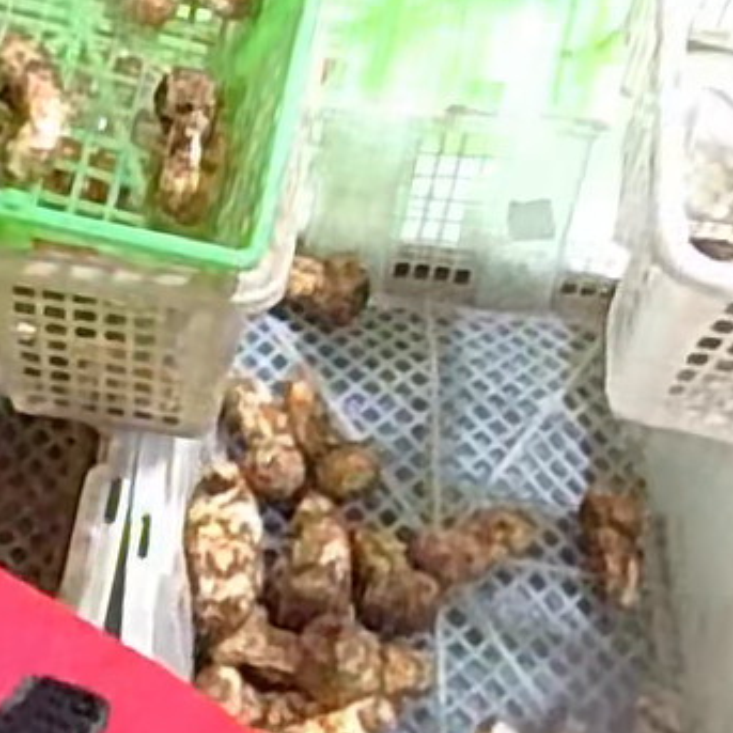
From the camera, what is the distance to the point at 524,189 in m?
0.953

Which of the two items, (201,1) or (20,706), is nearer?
(20,706)

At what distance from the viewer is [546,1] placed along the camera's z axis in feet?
3.461

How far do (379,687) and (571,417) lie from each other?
0.263 meters

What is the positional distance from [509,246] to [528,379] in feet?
0.299

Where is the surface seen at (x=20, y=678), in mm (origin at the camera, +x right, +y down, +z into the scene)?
(-65, 59, 272)

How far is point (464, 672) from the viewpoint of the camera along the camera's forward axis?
85.9 cm

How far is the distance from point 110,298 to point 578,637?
40.8 cm

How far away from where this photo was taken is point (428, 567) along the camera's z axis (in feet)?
2.756

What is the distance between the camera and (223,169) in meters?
0.684

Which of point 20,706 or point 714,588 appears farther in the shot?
point 714,588

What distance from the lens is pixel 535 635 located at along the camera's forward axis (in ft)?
2.907

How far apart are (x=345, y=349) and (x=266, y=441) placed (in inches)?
4.12

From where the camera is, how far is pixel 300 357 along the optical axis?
962 mm

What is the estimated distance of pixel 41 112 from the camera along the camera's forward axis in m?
0.653

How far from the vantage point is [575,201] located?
96.1 centimetres

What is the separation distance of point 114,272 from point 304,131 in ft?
1.167

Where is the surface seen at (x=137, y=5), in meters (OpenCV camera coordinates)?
(-0.117, -0.186, 0.712)

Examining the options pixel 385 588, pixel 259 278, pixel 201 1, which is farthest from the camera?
pixel 385 588

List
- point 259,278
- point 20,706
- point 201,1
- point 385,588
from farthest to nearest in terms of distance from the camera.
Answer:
point 385,588, point 201,1, point 259,278, point 20,706

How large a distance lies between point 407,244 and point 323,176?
0.084m

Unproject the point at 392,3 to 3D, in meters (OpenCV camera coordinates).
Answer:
(0.021, -0.272, 1.055)
